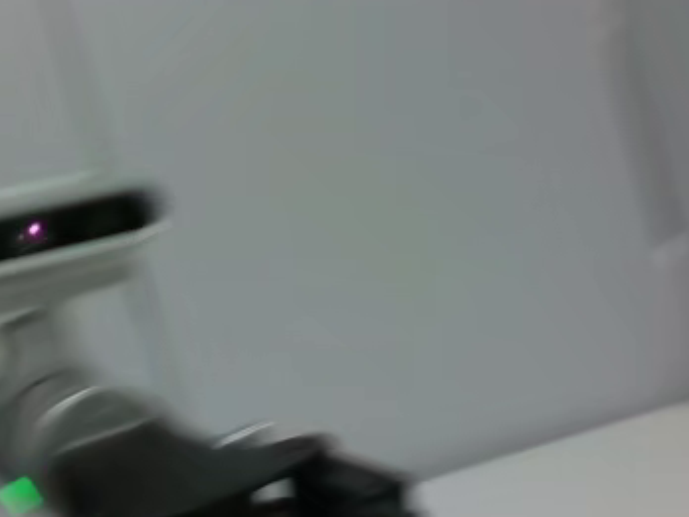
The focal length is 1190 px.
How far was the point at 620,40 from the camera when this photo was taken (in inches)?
37.52

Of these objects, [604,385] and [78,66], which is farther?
[604,385]

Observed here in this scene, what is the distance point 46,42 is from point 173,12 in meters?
0.093

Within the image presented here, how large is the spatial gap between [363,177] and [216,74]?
0.135 metres

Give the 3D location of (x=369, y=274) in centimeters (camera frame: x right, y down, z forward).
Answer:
(1.9, 1.2, 90.8)

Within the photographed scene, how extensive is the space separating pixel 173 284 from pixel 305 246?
4.06 inches

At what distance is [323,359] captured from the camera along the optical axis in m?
0.902

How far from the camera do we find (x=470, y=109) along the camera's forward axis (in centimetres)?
92.4

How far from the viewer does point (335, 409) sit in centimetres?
90.6

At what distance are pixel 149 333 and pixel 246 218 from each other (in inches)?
4.33

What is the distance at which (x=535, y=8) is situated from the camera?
0.936 meters

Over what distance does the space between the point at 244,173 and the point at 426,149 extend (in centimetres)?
14.3

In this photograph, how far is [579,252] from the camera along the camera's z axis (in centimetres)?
95.3

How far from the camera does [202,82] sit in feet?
2.839

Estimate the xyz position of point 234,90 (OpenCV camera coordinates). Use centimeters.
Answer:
(-8.0, -12.4, 87.2)

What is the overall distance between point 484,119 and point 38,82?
1.105 feet

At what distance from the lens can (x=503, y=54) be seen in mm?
930

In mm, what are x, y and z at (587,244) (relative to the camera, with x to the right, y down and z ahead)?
(190, -11, 955)

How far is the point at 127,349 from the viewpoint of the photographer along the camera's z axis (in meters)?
0.861
